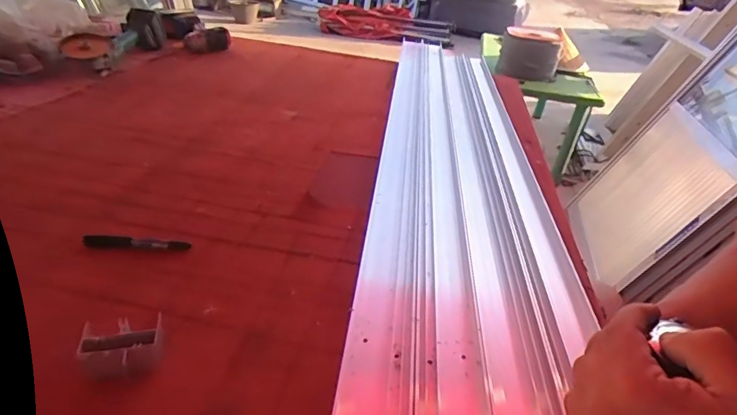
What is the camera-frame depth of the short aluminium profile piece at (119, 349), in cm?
47.0
